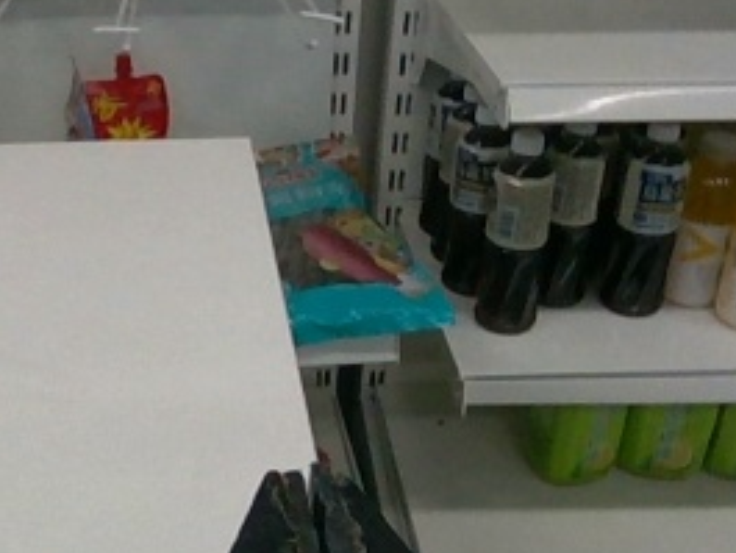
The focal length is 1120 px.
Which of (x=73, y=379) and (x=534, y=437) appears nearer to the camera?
(x=73, y=379)

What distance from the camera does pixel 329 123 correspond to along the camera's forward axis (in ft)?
4.150

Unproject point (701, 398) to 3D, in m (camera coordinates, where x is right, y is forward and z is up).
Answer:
(0.315, 1.136, -0.117)

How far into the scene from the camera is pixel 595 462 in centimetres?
130.7

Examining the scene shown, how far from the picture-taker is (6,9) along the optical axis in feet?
3.701

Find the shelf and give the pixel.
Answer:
[731, 70]

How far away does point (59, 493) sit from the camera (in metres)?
0.462

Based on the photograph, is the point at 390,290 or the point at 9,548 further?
the point at 390,290

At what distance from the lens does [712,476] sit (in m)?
1.353

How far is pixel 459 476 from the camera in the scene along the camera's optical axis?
1319 mm

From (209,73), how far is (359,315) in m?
0.372

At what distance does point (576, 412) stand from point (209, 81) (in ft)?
1.759

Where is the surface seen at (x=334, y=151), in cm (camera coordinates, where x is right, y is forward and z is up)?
(-4.0, 125.0, 14.0)

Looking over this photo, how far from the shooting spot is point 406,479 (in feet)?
4.282

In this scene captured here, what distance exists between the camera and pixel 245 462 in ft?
1.619

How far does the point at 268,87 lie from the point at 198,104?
7.9 centimetres

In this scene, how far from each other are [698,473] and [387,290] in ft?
1.761

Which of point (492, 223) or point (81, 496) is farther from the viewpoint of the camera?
point (492, 223)
